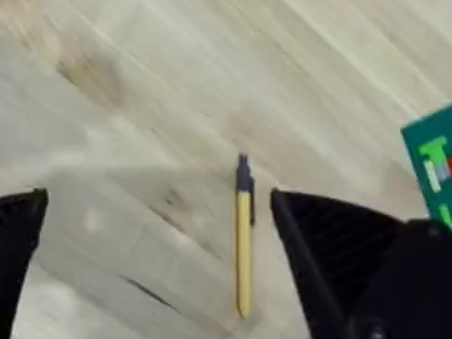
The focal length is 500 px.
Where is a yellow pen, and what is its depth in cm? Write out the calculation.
Pixel: (243, 252)
Endpoints: (245, 155), (245, 317)
Size in pixels = 317 − 155 = 162 px
Physical size ≈ 14.5 cm
Distance = focal length × physical size ÷ size in pixels = 500 × 14.5 ÷ 162 = 44.8 cm
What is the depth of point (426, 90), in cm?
50.1
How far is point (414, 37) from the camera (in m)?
0.498
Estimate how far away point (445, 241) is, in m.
0.137
